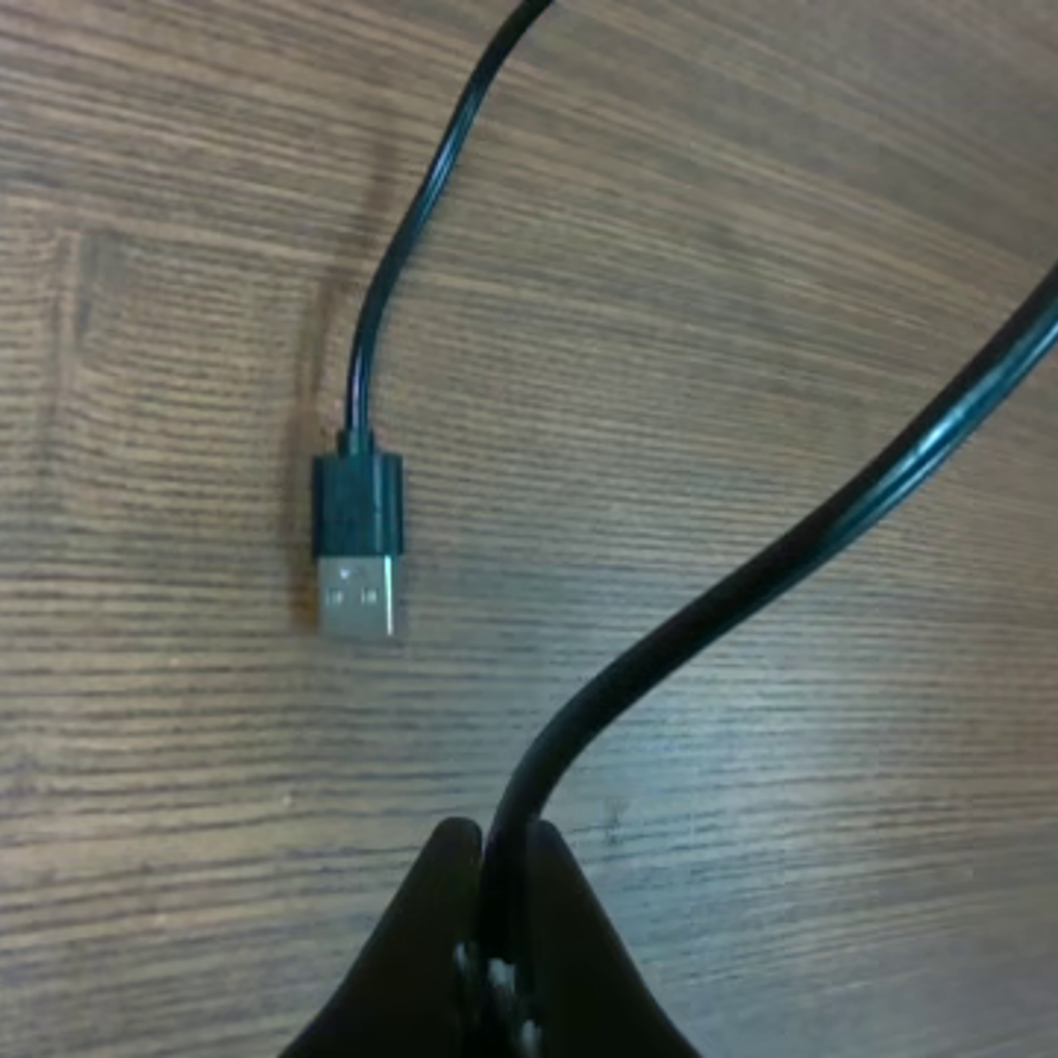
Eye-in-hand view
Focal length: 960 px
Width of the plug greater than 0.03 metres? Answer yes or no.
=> no
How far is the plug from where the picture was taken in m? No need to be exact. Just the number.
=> 0.15
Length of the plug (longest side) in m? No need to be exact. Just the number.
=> 0.03
